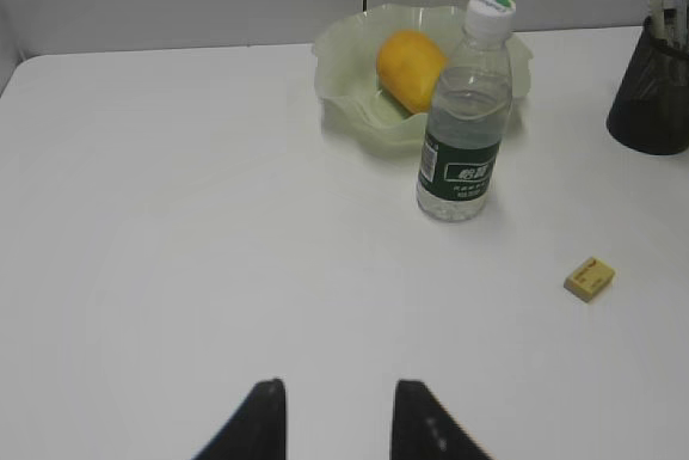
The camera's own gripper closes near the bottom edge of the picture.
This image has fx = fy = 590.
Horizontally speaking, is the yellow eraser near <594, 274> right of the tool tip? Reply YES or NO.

YES

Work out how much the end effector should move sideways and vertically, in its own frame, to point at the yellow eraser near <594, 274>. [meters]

Go 0.195 meters to the right and 0.087 meters down.

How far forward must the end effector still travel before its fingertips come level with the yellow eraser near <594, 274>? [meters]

About 0.309 meters, forward only.

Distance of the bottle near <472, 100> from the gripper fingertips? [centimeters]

Roughly 34.4 centimeters.

